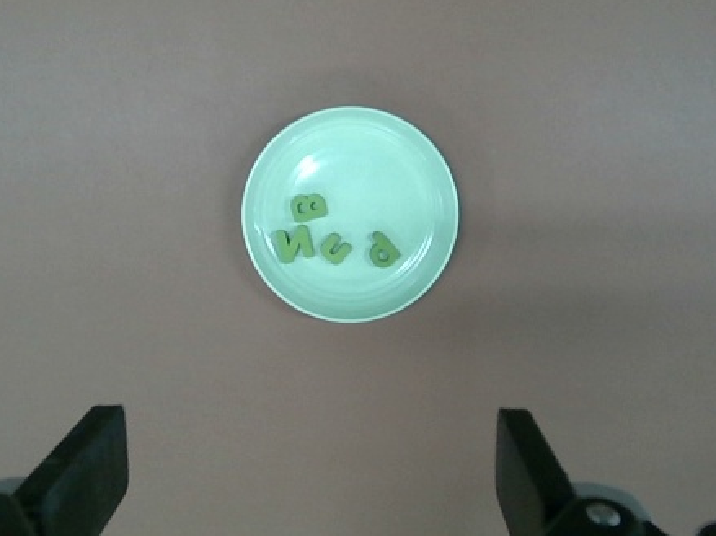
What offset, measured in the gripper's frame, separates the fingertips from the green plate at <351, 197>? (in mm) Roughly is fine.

right 10, then up 31, then forward 445

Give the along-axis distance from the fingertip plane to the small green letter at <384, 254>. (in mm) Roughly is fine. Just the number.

440

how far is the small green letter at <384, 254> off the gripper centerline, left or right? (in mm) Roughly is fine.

right 41

